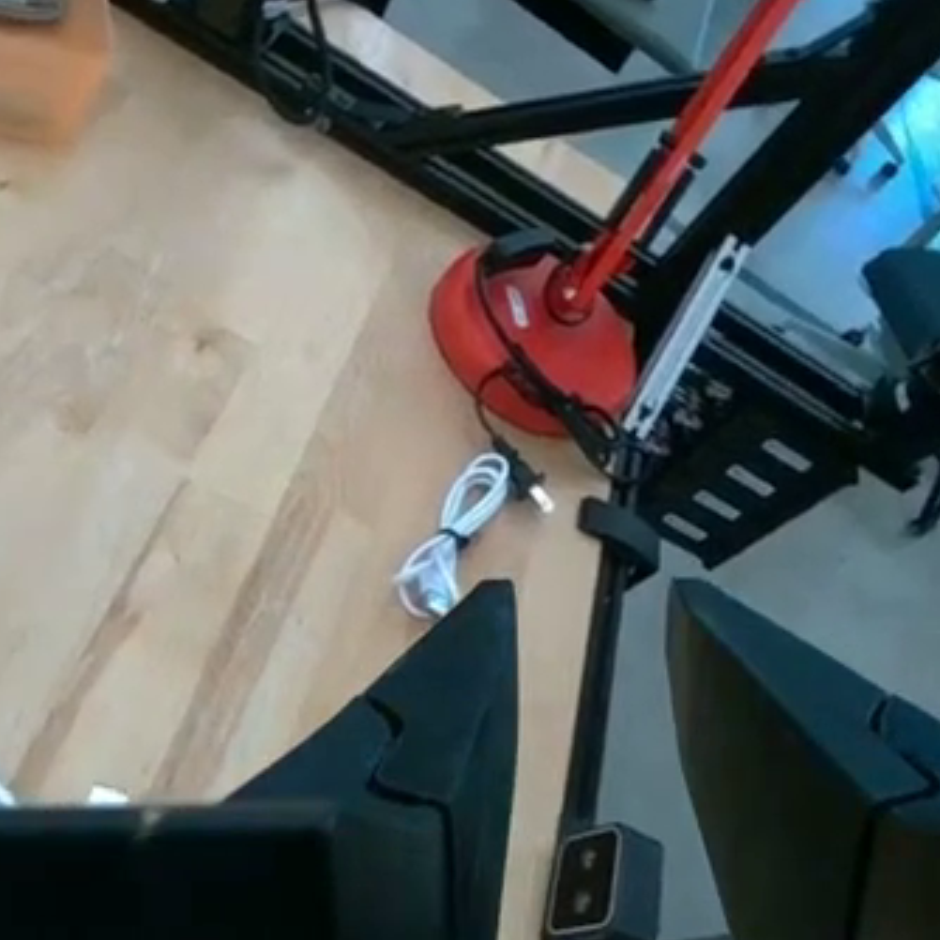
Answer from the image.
Operator: How far from the camera would you say the black plug @ column 533, row 491 is?
Robot: 53.5 cm
